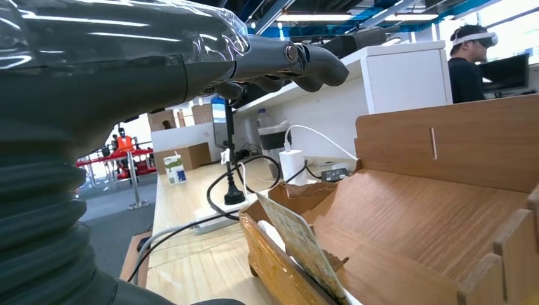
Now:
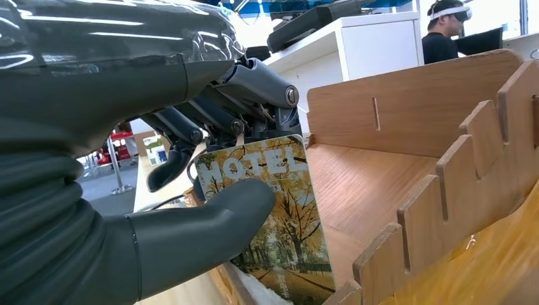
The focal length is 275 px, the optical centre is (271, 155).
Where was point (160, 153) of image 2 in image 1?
[179, 173]
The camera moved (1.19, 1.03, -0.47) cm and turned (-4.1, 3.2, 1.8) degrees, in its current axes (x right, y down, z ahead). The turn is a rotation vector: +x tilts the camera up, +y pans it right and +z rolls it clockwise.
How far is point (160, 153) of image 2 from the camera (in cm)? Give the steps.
Match in image 1: (179, 173)
Lens distortion: small
Without the rotation = (179, 173) rotated by (4.1, -3.2, -1.8) degrees = (162, 157)
Disparity in y = 157 − 153 = 4 px, too small to triangulate
Depth by eye ≈ 111.9 cm
